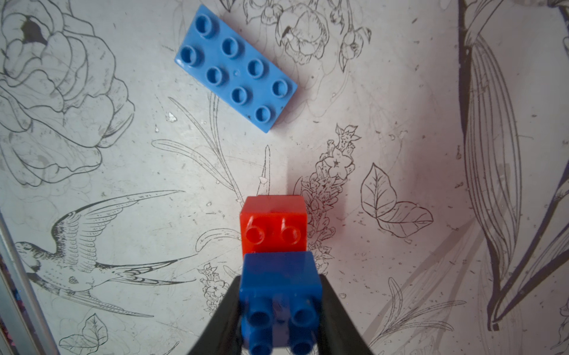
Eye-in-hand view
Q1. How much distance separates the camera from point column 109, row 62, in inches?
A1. 5.1 inches

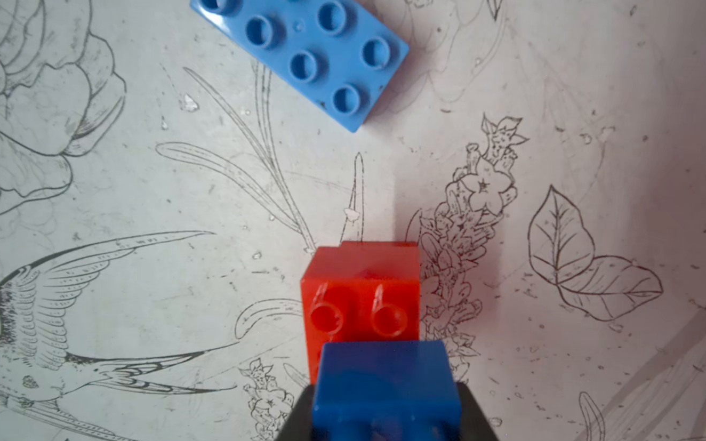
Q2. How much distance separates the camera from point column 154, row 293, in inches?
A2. 7.0 inches

